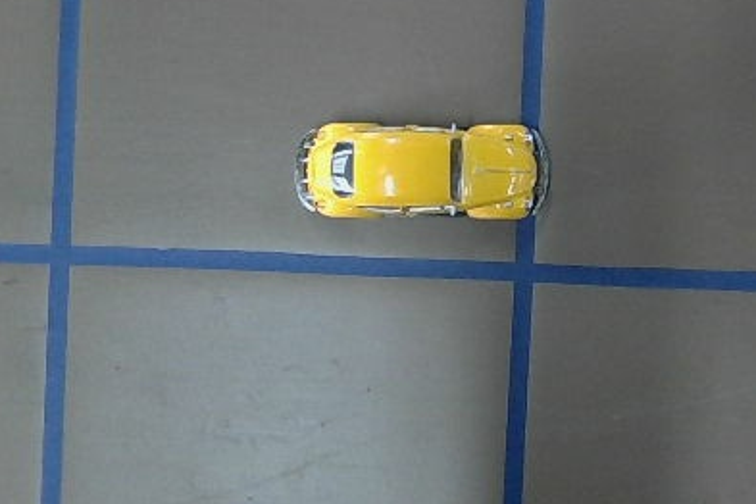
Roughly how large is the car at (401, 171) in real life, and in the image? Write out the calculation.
Physical size ≈ 13.1 cm
Edge pixels: (295, 171), (547, 171)
Apparent size = 547 - 295 = 252 px
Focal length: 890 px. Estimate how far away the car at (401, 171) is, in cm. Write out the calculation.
Depth = focal length · physical size / apparent size = 890 · 13.1 / 252 = 46.3 cm
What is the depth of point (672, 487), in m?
0.470
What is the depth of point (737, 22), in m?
0.468
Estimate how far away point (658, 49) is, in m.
0.468
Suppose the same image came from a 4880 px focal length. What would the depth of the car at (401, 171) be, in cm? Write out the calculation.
Depth = focal length · physical size / apparent size = 4880 · 13.1 / 252 = 253.7 cm
